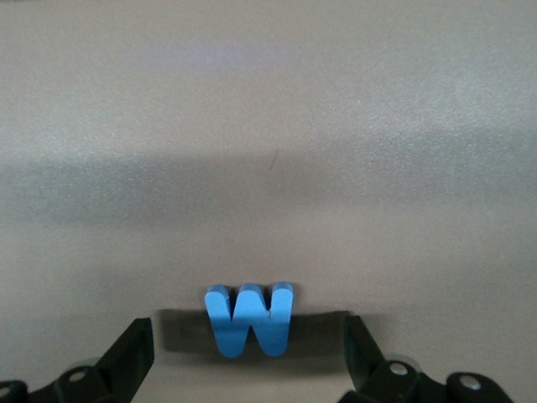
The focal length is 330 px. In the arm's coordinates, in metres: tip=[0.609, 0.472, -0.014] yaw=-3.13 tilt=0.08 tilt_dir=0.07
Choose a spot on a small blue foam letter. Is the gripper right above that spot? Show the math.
Small blue foam letter: pixel (269, 325)
Where the gripper would land: (248, 321)
Gap right in the picture ~ 0.012 m
Gap up in the picture ~ 0.009 m
Picture right, in the arm's axes = (cos(yaw), sin(yaw)) = (cos(-3.13), sin(-3.13)) = (-1.000, -0.012)
Picture up, in the arm's axes = (-sin(yaw), cos(yaw)) = (0.012, -1.000)
Move = gap right * picture right + gap up * picture up = 0.012 * (-1.000, -0.012) + 0.009 * (0.012, -1.000) = (-0.012, -0.009) m
New position = tip + move = (0.609, 0.472) + (-0.012, -0.009) = (0.597, 0.463) m
Distance to move = sqrt((-0.012)**2 + (-0.009)**2) = 0.015 m
Lined up (within 0.02 m)? 0.015 < 0.02, so yes
